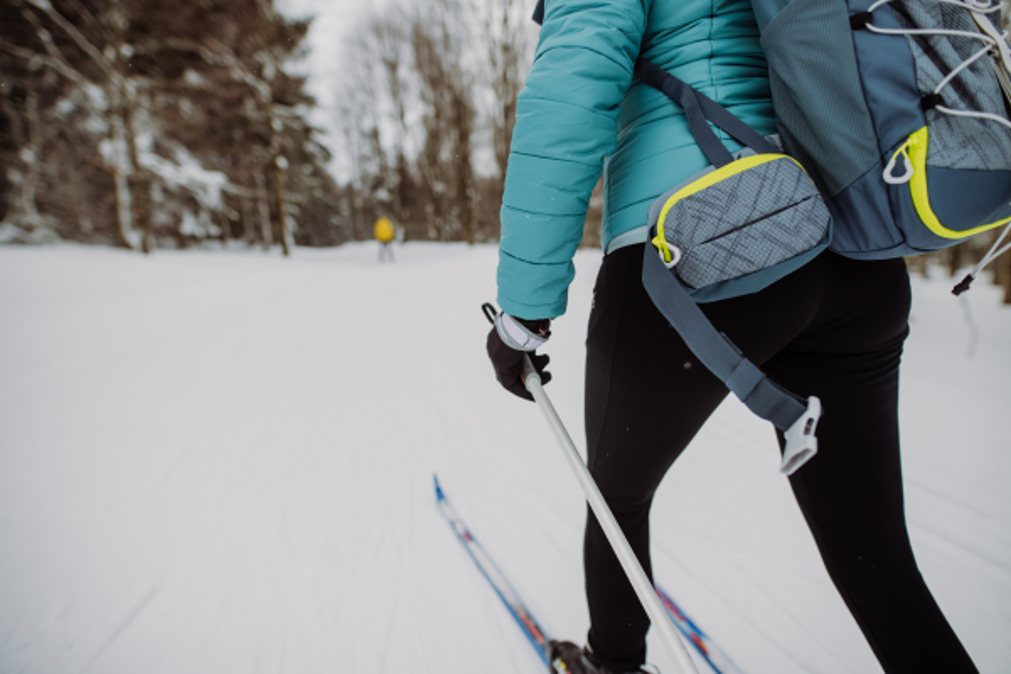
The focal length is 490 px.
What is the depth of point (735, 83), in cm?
45.0
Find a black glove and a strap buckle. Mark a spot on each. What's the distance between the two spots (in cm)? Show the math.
Black glove: pixel (513, 353), depth ≈ 59.0 cm
Strap buckle: pixel (801, 438), depth ≈ 41.2 cm
Gap across the image ≈ 24.8 cm
Depth gap = 59.0 - 41.2 = 17.8 cm
Distance = √(gap across the image² + depth gap²) = √(24.8² + 17.8²) = 30.5 cm
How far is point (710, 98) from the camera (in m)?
0.45
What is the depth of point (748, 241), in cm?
40.7
